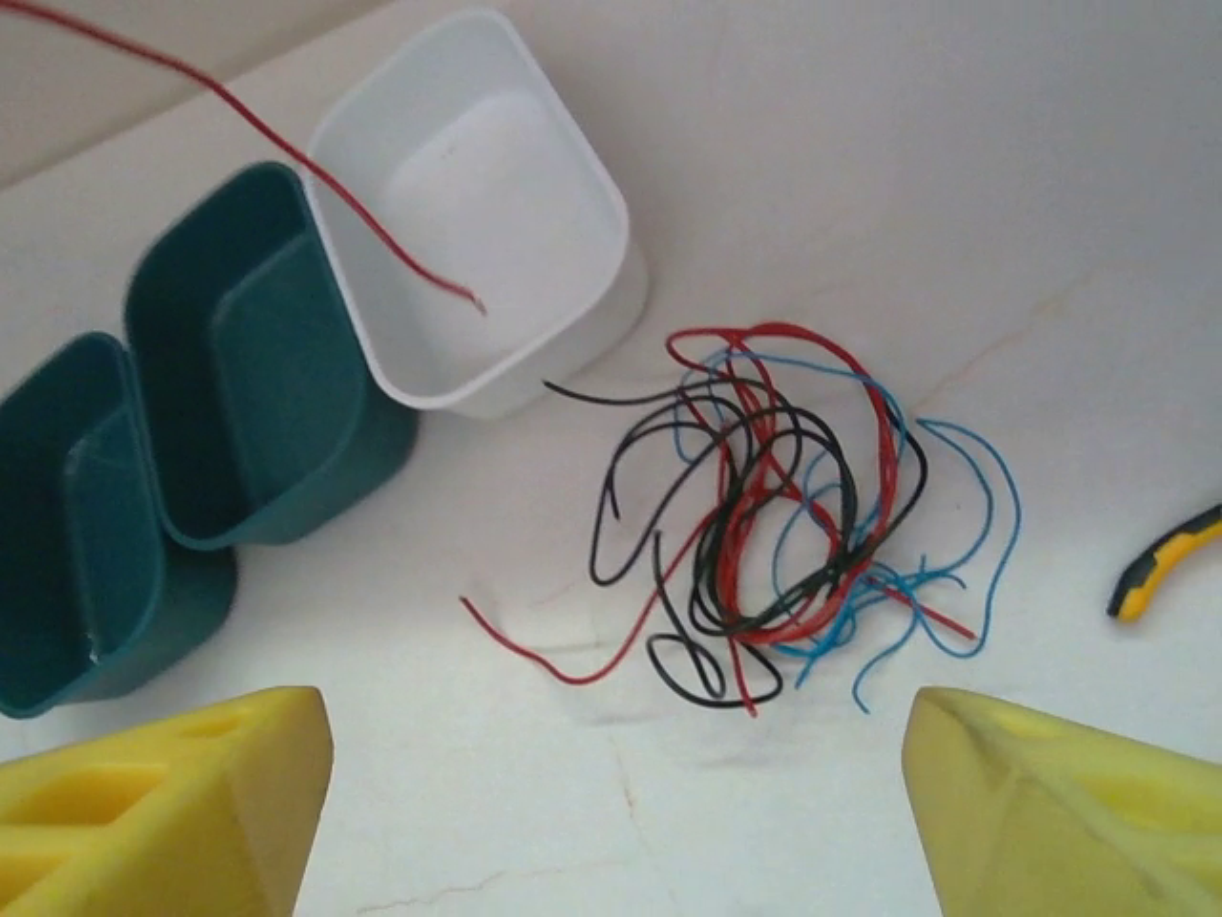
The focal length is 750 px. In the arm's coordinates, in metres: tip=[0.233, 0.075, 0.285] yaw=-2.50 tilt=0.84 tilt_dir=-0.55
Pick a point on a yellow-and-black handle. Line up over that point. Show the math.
Yellow-and-black handle: at (1165, 564)
Spot straight below the gripper: (847, 699)
Offset right in the image ~ 0.125 m
Offset up in the image ~ 0.050 m
Image right, in the arm's axes = (cos(yaw), sin(yaw)) = (cos(-2.50), sin(-2.50)) = (-0.801, -0.598)
Image up, in the arm's axes = (-sin(yaw), cos(yaw)) = (0.598, -0.801)
Move = offset right * image right + offset up * image up = 0.125 * (-0.801, -0.598) + 0.050 * (0.598, -0.801) = (-0.070, -0.115) m
Target = tip + move = (0.233, 0.075) + (-0.070, -0.115) = (0.163, -0.040) m
Length of the move = sqrt((-0.070)**2 + (-0.115)**2) = 0.135 m
Already lined up (within 0.02 m)? 0.135 >= 0.02, so no
